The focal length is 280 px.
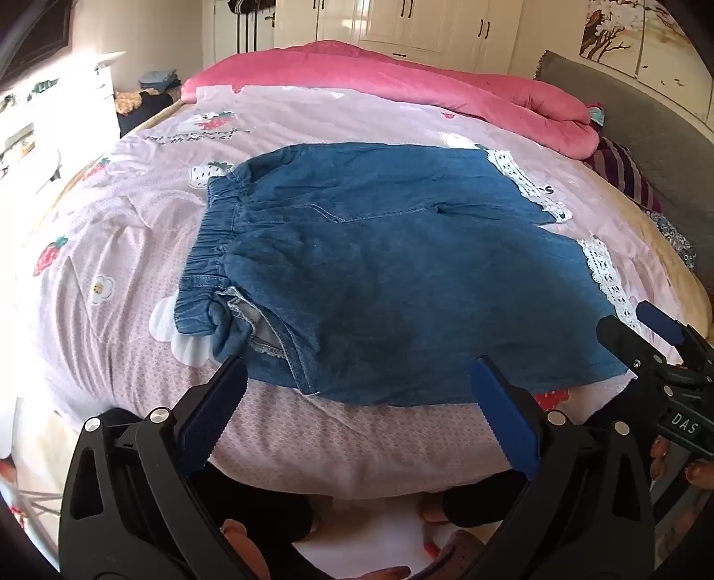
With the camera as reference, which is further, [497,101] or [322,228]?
[497,101]

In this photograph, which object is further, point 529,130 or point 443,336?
point 529,130

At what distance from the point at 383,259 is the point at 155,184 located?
1.087 feet

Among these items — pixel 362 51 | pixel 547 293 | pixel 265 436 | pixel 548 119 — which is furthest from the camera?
pixel 362 51

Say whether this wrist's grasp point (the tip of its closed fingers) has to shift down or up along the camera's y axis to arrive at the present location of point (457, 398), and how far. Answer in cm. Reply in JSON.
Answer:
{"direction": "down", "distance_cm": 4.2}

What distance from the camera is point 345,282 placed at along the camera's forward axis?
0.213m

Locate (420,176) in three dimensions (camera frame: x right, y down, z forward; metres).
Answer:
(0.086, -0.146, 0.346)

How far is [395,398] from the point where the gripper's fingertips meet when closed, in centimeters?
5.4

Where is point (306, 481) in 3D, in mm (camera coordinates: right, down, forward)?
(-37, 146, 164)

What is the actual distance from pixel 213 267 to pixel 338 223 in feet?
0.405

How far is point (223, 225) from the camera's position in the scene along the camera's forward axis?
8.72 inches

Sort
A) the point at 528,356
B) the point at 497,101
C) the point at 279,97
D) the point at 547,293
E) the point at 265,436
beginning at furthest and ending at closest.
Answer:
the point at 497,101, the point at 279,97, the point at 547,293, the point at 528,356, the point at 265,436

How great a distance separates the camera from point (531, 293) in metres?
0.228

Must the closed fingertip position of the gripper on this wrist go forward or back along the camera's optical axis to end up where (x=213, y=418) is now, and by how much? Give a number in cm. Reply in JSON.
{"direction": "back", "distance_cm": 5.5}

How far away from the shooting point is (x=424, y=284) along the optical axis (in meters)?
0.221

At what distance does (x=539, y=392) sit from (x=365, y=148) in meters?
0.375

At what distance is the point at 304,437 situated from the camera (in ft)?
0.527

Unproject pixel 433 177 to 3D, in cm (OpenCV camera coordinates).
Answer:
(10.7, -14.9, 35.1)

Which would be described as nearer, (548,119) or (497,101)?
(497,101)

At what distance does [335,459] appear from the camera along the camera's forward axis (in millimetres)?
160

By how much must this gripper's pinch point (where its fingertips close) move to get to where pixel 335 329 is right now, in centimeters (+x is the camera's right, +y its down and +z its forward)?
(-1.3, -0.7, 3.9)

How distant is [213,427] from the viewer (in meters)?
0.074

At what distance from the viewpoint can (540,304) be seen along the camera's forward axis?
222 mm

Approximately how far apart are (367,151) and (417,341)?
0.302 meters

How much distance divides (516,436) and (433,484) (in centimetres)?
15.3

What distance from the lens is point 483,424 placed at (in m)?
0.174

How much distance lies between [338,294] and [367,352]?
0.052 meters
